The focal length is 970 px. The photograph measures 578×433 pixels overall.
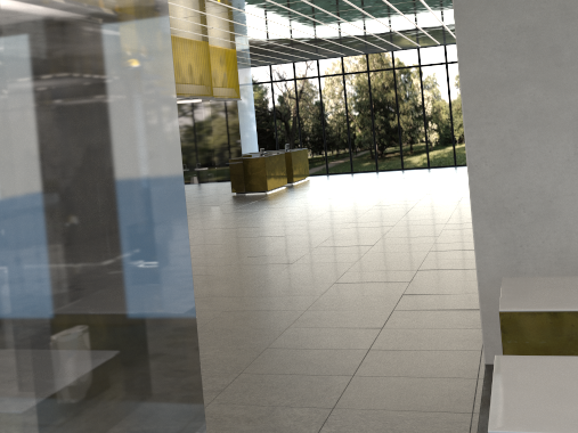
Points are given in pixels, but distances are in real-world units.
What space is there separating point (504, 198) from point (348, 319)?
357 cm

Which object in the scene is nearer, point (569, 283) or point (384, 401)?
point (569, 283)

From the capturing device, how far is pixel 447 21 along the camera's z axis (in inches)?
1435

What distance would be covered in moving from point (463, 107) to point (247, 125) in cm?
3934

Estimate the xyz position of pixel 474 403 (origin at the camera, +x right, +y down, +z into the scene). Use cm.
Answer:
(160, 168, 955)

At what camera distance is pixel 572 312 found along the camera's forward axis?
25.5 ft

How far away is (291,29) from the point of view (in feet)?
109

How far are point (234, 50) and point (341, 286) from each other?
2431 cm

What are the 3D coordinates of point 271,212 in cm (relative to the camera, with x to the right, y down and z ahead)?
(-60, -14, 3123)

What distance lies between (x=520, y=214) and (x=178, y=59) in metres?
21.9

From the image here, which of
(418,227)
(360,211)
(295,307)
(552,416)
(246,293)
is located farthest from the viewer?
(360,211)

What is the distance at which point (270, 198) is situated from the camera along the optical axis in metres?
37.2

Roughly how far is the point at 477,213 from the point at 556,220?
2.44 feet

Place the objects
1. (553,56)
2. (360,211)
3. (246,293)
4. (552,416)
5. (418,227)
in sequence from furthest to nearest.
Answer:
(360,211), (418,227), (246,293), (553,56), (552,416)

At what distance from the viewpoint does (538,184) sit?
10710 millimetres

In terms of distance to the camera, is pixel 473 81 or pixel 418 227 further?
pixel 418 227

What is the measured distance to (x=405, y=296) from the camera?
15.2 m

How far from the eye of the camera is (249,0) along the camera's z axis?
2465 cm

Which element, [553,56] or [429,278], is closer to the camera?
[553,56]

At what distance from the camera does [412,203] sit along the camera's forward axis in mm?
31060

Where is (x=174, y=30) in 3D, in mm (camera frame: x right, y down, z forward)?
(-3433, -5713, 29603)

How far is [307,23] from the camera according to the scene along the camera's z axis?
31.9m

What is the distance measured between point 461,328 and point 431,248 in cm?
762
